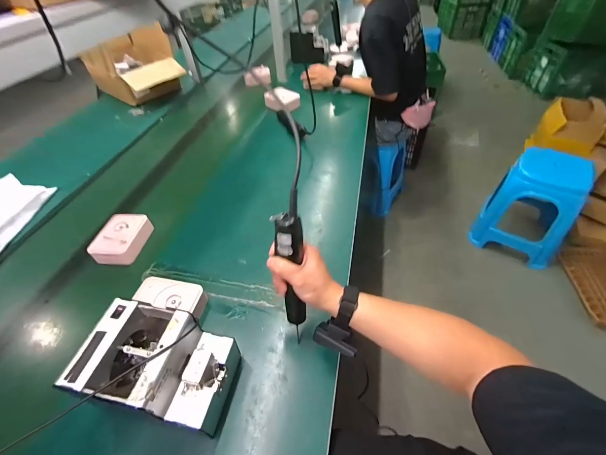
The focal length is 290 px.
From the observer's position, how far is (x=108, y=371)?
386mm

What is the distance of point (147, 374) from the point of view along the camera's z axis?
363 millimetres

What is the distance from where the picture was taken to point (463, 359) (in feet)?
1.182

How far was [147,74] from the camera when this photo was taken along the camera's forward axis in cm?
118.3

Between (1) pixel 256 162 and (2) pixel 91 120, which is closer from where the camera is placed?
(1) pixel 256 162

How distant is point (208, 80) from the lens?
145.6 centimetres

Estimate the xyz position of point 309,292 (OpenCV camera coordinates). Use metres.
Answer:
(0.010, 0.095, 0.417)

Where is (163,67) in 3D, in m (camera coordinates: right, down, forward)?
(-0.586, -0.669, 1.201)

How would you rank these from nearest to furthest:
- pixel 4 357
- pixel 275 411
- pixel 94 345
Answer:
pixel 94 345, pixel 275 411, pixel 4 357

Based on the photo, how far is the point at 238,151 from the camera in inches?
37.76

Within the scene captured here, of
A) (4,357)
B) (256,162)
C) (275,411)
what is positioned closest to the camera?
(275,411)

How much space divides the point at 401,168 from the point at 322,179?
61.3 centimetres

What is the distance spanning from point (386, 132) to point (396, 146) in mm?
130

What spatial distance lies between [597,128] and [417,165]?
93.6 centimetres

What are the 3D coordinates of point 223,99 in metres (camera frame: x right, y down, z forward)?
(-0.434, -0.697, 1.565)

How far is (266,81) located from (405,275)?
1165 millimetres

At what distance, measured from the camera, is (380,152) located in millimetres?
1462

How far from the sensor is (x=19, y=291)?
0.756m

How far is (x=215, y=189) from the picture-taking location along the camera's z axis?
846mm

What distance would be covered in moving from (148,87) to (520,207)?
2.059m

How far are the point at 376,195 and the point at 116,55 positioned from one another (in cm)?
150.0

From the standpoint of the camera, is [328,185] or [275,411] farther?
[328,185]

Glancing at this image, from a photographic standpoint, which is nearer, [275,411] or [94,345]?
[94,345]
